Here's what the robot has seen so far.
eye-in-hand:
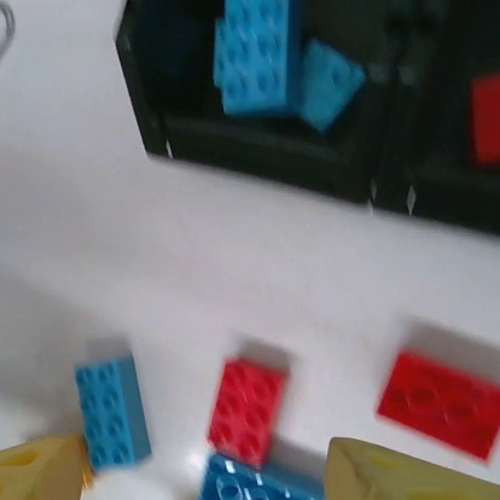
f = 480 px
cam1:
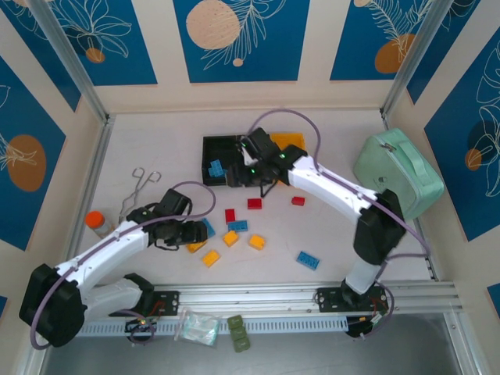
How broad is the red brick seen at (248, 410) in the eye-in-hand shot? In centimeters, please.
3.3 cm
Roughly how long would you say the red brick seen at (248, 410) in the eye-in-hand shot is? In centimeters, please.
5.0 cm
